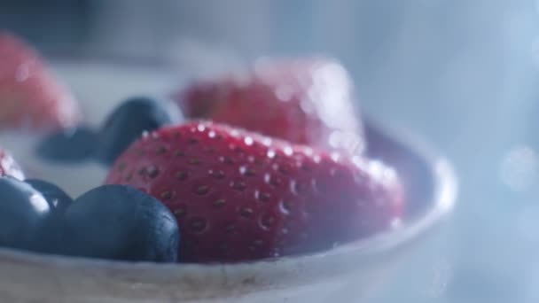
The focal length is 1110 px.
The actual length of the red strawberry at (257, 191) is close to 39 mm.
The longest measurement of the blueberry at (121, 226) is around 13 mm.
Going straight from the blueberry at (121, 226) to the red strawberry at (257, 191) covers 23 mm.
